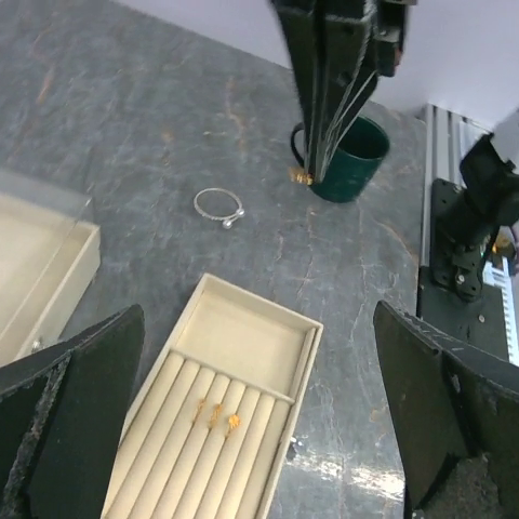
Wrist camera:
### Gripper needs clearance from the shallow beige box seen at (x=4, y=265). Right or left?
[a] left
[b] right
b

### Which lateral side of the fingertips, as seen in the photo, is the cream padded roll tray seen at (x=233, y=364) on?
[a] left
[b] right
a

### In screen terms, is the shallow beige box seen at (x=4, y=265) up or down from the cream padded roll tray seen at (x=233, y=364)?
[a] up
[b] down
a

